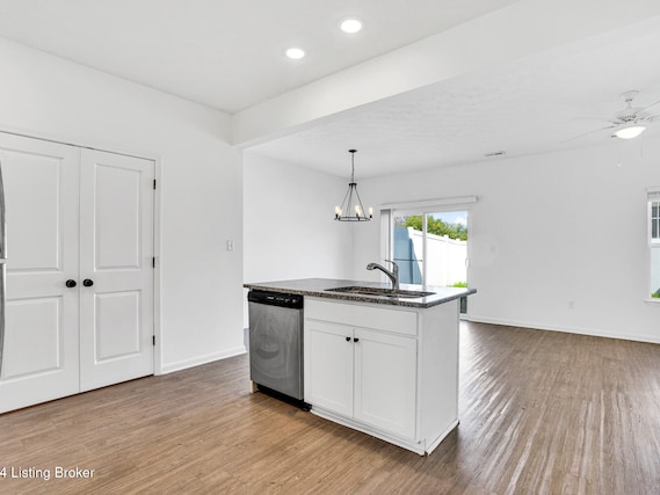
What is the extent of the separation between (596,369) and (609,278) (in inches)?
78.2

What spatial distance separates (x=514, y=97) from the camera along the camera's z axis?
11.7 ft

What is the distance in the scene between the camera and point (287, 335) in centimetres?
288

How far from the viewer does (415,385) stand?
2192 millimetres

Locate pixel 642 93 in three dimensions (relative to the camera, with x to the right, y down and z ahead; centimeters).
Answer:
(287, -142, 341)

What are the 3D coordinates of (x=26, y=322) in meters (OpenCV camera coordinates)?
(-2.29, 0.57, 2.87)

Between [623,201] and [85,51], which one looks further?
[623,201]

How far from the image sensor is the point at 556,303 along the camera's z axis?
5562 millimetres

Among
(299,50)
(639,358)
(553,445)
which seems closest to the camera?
(553,445)

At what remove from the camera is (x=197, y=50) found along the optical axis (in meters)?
2.92

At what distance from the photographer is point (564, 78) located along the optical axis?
3152mm

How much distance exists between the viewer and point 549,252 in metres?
5.62

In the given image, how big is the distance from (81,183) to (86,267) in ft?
2.28

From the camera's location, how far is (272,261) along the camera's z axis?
239 inches

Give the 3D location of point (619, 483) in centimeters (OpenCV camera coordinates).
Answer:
(153, 125, 197)

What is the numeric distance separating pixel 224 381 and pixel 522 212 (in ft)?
16.3

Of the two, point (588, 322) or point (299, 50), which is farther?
point (588, 322)

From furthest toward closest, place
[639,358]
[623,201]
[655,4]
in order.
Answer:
[623,201] → [639,358] → [655,4]

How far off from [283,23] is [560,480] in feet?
10.6

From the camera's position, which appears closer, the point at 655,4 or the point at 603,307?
the point at 655,4

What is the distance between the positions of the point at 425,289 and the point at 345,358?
2.58 ft

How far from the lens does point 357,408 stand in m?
2.46

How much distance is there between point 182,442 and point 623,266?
18.7 ft
